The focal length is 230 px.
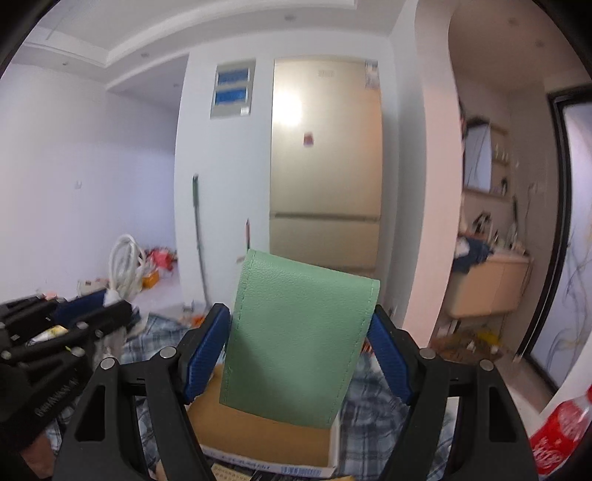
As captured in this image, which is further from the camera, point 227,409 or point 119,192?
point 119,192

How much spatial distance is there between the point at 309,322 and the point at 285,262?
3.1 centimetres

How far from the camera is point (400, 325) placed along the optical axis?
3.998 feet

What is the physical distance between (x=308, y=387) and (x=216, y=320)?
0.059 metres

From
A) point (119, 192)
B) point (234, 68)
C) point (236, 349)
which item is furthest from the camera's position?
point (119, 192)

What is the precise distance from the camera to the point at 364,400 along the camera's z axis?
32.1cm

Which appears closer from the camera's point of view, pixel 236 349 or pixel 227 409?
pixel 236 349

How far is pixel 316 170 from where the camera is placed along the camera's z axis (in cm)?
98.4

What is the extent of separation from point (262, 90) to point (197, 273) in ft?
5.031

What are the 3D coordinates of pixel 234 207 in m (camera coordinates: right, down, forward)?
(-0.440, -0.286, 1.596)

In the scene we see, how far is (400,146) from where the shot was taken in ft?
4.387

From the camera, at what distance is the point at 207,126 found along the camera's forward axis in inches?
57.87

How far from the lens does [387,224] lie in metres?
1.508

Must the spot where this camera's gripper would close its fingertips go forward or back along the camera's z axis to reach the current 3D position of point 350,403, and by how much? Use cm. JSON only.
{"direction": "forward", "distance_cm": 19.5}

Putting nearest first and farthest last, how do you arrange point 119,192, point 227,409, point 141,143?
point 227,409 < point 119,192 < point 141,143

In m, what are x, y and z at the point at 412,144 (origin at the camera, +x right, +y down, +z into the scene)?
(0.702, -0.615, 1.126)

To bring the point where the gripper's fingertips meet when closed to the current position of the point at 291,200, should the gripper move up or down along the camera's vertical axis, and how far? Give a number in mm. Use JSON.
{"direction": "up", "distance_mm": 249}

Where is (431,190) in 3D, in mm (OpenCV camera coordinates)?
(705, -293, 996)

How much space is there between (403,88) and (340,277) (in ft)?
5.427

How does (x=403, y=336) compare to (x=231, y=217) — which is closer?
(x=403, y=336)

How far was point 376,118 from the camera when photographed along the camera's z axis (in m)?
0.888

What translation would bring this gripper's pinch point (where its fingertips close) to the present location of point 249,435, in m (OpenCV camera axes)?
(-0.070, 0.249, 0.123)

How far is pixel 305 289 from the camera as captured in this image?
109 mm

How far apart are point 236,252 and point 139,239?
198.7 cm

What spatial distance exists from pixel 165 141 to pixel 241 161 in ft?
7.634

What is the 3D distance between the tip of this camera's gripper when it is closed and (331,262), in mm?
961

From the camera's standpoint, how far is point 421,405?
0.047 meters
